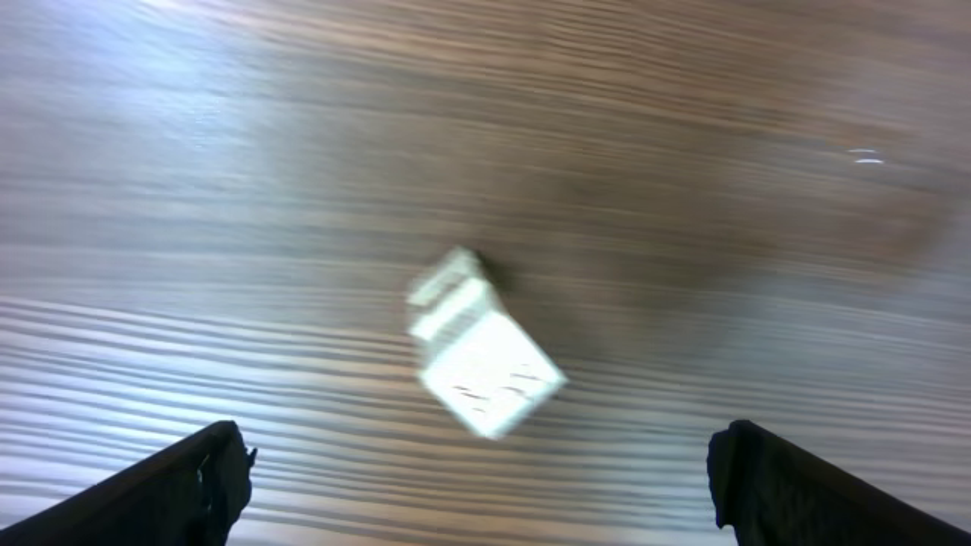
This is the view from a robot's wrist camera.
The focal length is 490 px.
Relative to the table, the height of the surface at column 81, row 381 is 0 cm.
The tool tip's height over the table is 14 cm.
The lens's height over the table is 22 cm.
